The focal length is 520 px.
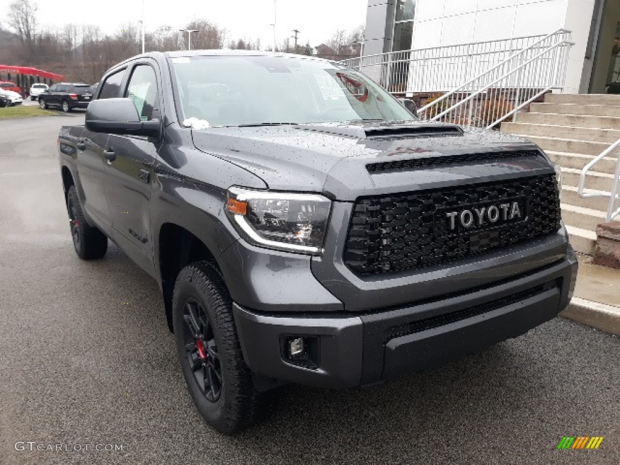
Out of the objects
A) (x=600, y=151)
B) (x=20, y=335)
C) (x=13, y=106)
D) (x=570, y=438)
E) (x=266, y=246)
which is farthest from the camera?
(x=13, y=106)

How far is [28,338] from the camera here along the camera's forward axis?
351 cm

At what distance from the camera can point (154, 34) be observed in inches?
2197

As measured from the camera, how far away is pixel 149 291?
4.43 meters

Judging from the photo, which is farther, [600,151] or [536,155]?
[600,151]

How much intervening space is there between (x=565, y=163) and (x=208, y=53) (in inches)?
213

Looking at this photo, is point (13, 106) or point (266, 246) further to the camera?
point (13, 106)

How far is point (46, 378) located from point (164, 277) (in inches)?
35.6

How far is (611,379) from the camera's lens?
3.04 m

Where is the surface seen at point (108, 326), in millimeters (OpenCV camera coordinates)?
(-1432, 665, 3727)

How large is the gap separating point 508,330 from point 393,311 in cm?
65

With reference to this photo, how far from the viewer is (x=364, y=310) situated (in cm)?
196

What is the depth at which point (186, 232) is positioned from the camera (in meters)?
2.67

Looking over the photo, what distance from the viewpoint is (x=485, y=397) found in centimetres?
284

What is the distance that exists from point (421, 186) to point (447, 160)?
0.23 meters

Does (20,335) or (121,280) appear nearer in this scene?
(20,335)

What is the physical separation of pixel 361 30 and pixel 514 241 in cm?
5512

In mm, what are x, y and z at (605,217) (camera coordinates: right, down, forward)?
(2987, -150, 5301)

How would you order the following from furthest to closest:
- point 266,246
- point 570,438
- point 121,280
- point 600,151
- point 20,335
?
point 600,151
point 121,280
point 20,335
point 570,438
point 266,246

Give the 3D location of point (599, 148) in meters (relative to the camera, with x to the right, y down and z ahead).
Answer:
(3.84, -1.12, 6.94)

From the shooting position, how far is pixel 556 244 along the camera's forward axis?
2535 millimetres

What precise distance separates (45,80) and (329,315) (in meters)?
78.2

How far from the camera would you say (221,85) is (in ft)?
10.3
